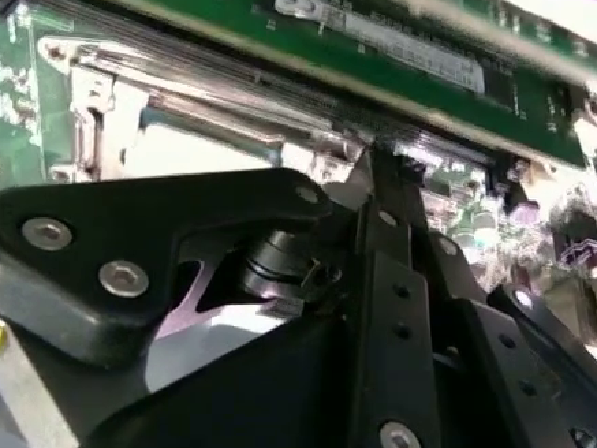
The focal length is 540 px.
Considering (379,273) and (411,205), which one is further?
(411,205)

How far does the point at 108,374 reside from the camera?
74 mm

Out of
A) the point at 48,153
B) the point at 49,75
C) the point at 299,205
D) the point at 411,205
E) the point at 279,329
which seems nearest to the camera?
the point at 279,329

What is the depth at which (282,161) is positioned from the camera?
0.536ft

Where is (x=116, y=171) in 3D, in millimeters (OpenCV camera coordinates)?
(-58, -17, 179)

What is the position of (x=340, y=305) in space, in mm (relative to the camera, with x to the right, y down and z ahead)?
(7, 14, 93)

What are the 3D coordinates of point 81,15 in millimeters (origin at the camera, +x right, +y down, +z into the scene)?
(-54, -52, 139)

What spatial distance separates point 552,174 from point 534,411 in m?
0.080

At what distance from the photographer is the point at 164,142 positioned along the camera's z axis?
0.536 ft

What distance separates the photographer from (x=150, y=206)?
0.292 ft

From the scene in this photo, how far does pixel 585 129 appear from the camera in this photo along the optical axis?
4.66 inches

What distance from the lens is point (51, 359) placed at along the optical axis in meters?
0.072

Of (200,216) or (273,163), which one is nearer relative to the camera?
(200,216)

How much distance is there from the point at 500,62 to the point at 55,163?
0.487ft

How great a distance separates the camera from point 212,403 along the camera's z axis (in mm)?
66

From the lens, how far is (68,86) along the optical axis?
0.527 feet

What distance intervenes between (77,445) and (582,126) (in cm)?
11.6

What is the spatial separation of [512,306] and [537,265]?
9.3 centimetres

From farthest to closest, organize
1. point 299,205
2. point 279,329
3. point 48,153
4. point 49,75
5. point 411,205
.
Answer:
point 48,153 > point 49,75 > point 411,205 > point 299,205 > point 279,329

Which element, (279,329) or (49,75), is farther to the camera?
(49,75)

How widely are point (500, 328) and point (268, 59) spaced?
9.0cm

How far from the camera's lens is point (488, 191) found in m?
0.148

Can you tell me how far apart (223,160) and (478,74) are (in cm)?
8.1
